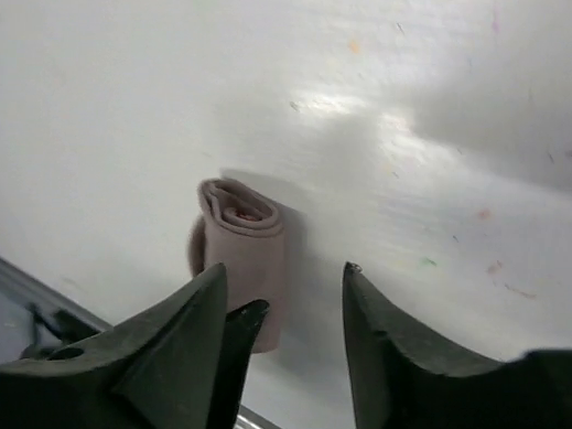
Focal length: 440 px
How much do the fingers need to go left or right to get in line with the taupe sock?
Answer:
Left: 1.1 inches
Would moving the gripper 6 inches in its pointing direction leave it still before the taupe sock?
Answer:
No
